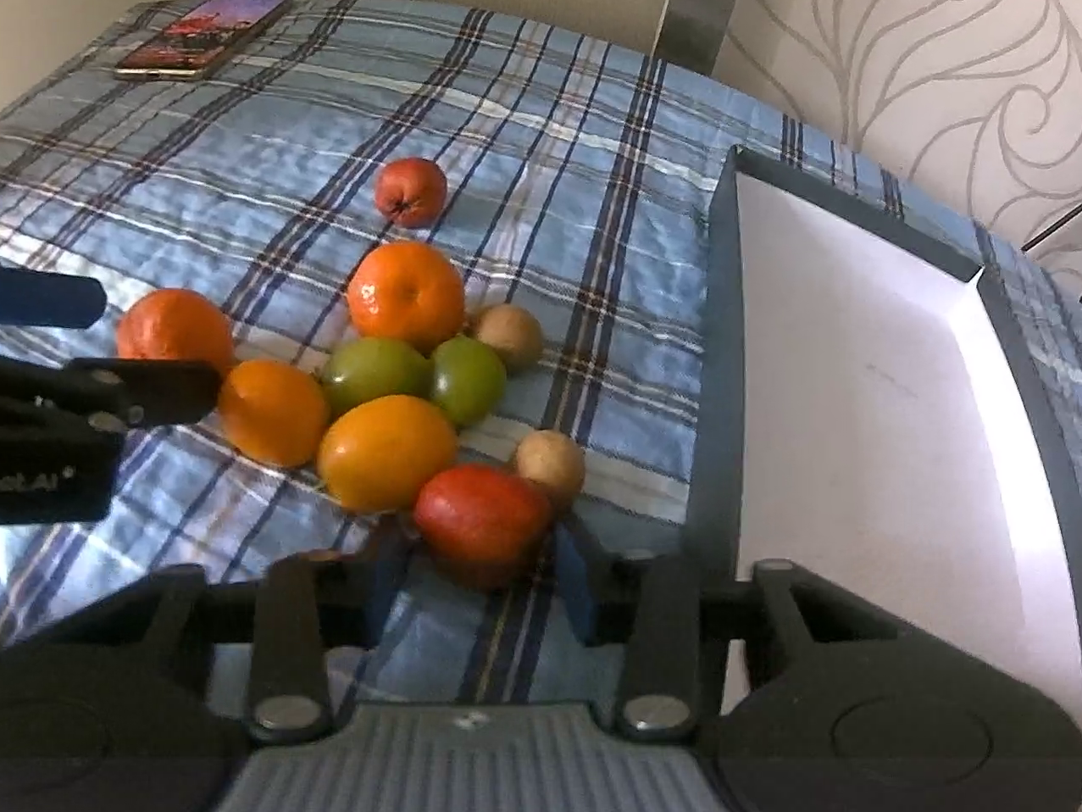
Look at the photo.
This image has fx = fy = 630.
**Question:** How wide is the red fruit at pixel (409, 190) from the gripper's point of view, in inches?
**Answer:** About 1.2 inches

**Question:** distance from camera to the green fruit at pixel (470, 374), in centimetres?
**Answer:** About 19.3 centimetres

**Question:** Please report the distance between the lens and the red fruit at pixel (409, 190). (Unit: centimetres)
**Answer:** About 25.0 centimetres

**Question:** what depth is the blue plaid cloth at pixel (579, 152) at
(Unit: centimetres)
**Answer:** About 33.1 centimetres

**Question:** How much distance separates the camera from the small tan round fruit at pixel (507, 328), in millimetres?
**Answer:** About 209 millimetres

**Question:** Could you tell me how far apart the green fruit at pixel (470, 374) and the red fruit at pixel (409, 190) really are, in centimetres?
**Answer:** About 9.8 centimetres

